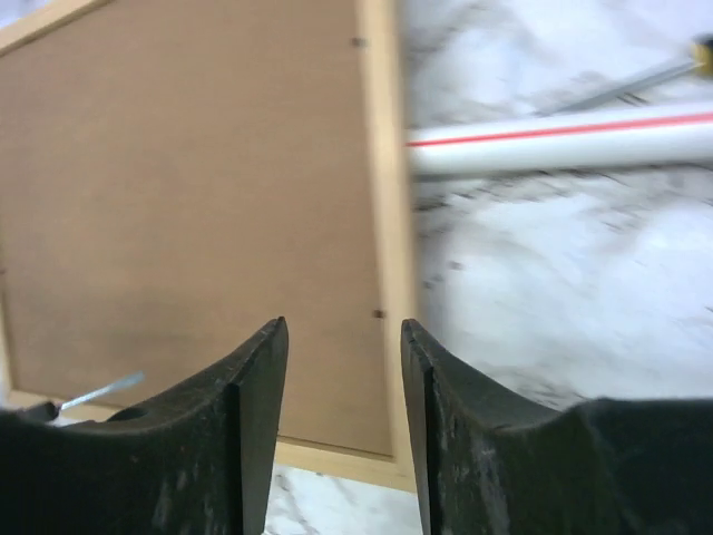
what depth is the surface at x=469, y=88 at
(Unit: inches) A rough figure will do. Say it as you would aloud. ten inches
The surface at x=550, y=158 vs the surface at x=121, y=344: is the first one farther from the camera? no
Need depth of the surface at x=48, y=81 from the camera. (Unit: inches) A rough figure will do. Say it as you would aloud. fourteen inches
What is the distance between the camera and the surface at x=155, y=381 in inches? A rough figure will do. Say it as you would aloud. thirteen inches
